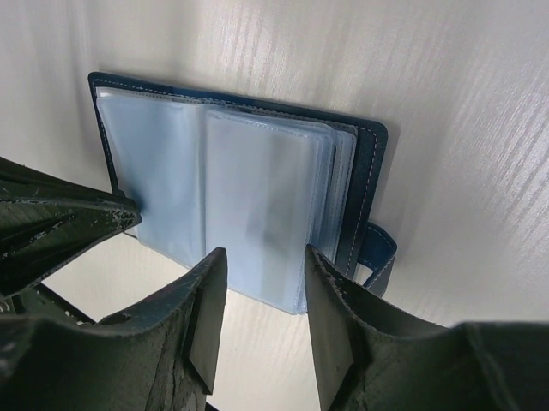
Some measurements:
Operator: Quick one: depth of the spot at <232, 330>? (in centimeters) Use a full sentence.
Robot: Looking through the camera, the spot at <232, 330> is about 22.0 centimeters away.
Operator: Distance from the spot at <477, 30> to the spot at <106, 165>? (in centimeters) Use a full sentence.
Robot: distance from the spot at <106, 165> to the spot at <477, 30> is roughly 20.5 centimeters
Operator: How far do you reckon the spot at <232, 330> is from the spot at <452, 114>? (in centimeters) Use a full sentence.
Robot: In the real scene, the spot at <232, 330> and the spot at <452, 114> are separated by 17.8 centimeters, point to point.
